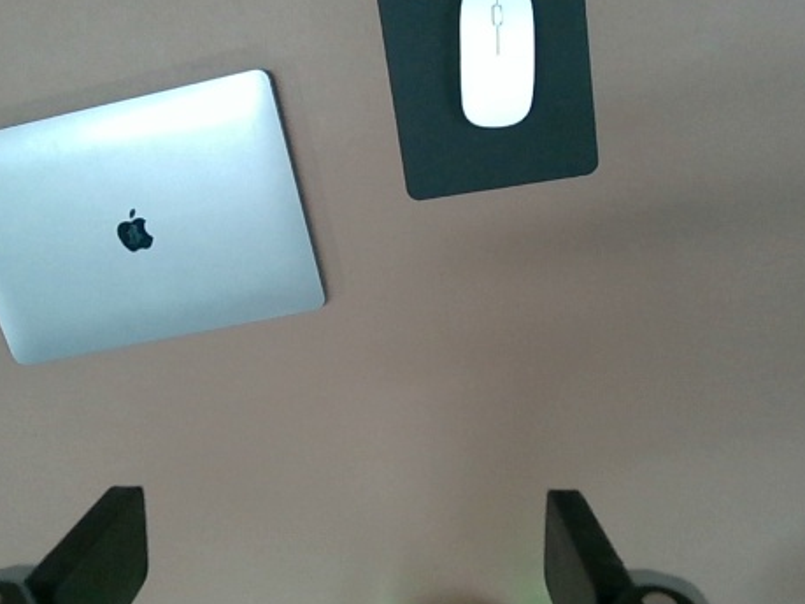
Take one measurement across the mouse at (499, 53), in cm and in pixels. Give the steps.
True size: about 5.8 cm
Endpoints: (460, 53), (534, 53)
Size in pixels = 534 - 460 = 74 px
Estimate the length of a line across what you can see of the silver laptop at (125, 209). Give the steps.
True size: about 21.2 cm
Endpoints: (101, 107), (156, 340)
Size in pixels = sqrt((156 - 101)^2 + (340 - 107)^2) = 239 px
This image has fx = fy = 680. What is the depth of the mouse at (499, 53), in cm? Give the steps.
Depth = focal length * true size / size in pixels = 680 * 5.8 / 74 = 53.3 cm
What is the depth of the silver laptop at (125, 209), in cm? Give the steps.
Depth = focal length * true size / size in pixels = 680 * 21.2 / 239 = 60.3 cm
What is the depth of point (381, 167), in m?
0.587
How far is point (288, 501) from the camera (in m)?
0.685
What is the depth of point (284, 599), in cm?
72.0
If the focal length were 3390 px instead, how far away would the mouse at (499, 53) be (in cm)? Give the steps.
Depth = focal length * true size / size in pixels = 3390 * 5.8 / 74 = 265.7 cm
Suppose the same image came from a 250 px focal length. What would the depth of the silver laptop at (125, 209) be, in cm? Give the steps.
Depth = focal length * true size / size in pixels = 250 * 21.2 / 239 = 22.2 cm
